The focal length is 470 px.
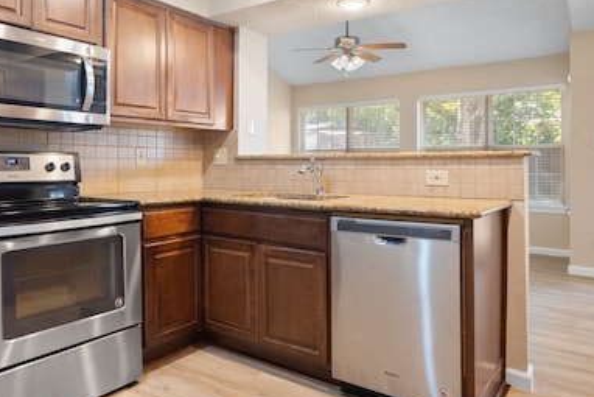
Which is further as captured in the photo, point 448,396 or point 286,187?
point 286,187

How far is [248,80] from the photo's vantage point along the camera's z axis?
11.4ft

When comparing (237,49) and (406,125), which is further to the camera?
(406,125)

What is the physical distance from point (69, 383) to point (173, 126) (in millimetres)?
1559

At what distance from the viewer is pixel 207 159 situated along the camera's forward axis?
3606 mm

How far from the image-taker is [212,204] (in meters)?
2.76

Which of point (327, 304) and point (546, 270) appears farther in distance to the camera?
point (546, 270)

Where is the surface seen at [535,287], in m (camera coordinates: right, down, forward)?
(2.11, 0.77, 4.31)

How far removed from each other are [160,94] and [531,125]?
4.78 m

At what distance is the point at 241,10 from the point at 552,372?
277 centimetres

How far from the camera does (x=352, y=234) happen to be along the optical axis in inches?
86.8

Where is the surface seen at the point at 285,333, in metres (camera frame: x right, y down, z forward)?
(-0.06, 0.69, 2.52)

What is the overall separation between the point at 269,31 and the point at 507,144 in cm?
391

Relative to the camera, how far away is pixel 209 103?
3217 mm

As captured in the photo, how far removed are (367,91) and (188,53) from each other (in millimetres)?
4377

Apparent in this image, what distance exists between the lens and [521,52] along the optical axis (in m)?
5.54

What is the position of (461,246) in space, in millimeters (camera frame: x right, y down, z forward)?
(656, 186, 1924)

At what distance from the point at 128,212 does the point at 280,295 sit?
889 millimetres

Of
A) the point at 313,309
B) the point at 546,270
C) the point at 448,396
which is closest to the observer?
the point at 448,396

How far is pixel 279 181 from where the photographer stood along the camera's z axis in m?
3.23

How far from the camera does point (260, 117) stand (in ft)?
11.8

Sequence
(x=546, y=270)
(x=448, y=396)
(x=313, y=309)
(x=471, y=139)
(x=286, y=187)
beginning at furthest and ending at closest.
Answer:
(x=471, y=139) > (x=546, y=270) > (x=286, y=187) > (x=313, y=309) > (x=448, y=396)

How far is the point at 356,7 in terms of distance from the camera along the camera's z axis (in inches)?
115
